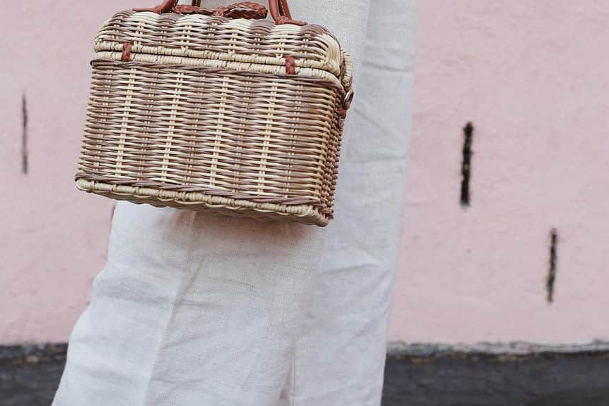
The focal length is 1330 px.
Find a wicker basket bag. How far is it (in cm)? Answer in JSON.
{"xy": [216, 107], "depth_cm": 128.0}
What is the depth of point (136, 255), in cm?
141.8
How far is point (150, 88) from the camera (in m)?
1.300
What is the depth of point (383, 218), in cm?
156.7
